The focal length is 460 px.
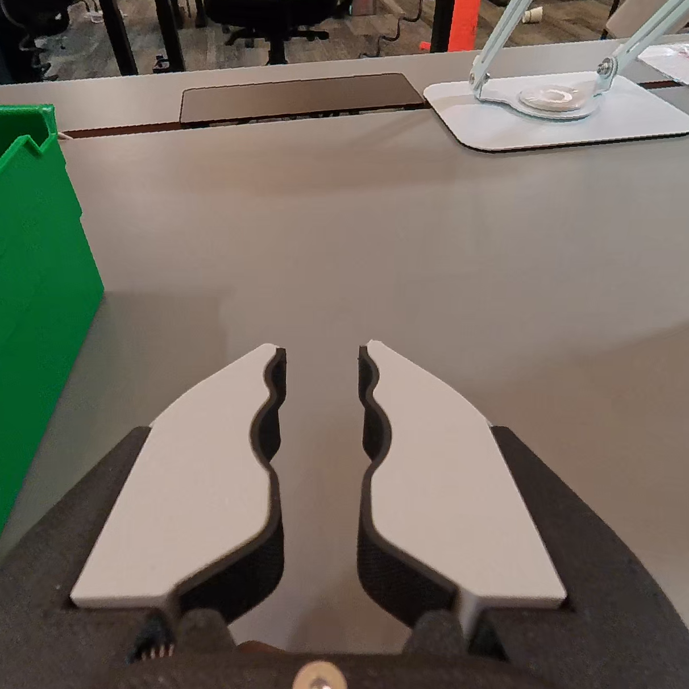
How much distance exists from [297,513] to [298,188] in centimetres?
27.7

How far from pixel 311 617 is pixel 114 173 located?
389 mm

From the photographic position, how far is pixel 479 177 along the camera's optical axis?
0.392 metres

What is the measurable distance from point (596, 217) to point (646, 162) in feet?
0.360

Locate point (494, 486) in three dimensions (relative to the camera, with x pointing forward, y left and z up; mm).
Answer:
(79, -26, -25)

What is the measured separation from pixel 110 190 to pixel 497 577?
1.353 feet

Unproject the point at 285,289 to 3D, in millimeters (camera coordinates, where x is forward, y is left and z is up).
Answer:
(290, 37, 32)

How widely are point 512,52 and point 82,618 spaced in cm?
73.0

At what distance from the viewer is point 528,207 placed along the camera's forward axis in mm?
359

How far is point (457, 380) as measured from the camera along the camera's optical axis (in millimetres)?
238

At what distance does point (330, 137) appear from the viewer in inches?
17.71

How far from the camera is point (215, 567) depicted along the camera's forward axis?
0.063 meters

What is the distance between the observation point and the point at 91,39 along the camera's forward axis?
11.043ft

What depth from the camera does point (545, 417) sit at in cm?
22.2

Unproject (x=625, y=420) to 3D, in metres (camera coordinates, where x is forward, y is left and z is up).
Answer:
(0.221, -0.134, -0.038)

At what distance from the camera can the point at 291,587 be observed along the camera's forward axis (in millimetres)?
165

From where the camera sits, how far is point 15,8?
1.370 metres
